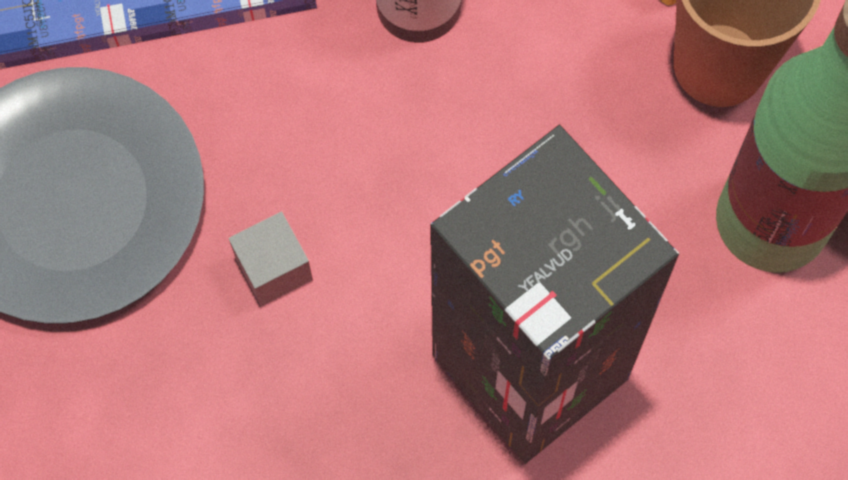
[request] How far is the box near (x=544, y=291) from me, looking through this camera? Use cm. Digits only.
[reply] 66.9
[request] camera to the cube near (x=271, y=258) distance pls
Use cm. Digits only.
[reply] 84.9
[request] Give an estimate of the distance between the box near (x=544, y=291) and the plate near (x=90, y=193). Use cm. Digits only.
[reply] 31.7
